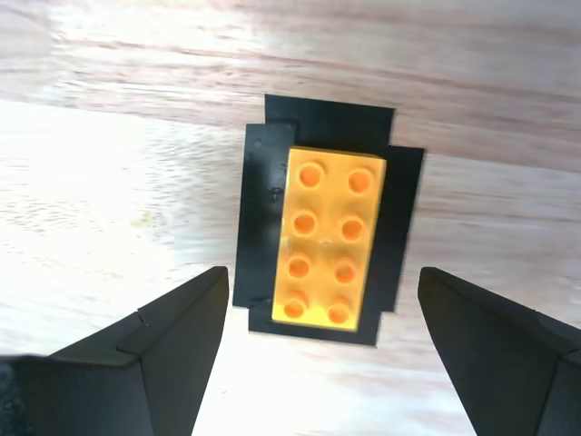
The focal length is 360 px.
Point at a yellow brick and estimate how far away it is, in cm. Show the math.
Location: (333, 186)
Edges: (316, 326), (338, 152)
Apparent size = sqrt((338 - 316)^2 + (326 - 152)^2) = 175 px
Actual size ≈ 6.6 cm
Distance = focal length * actual size / apparent size = 360 * 6.6 / 175 = 13.6 cm
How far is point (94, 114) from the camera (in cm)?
14.3
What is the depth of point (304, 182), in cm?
12.5
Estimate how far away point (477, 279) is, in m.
0.154
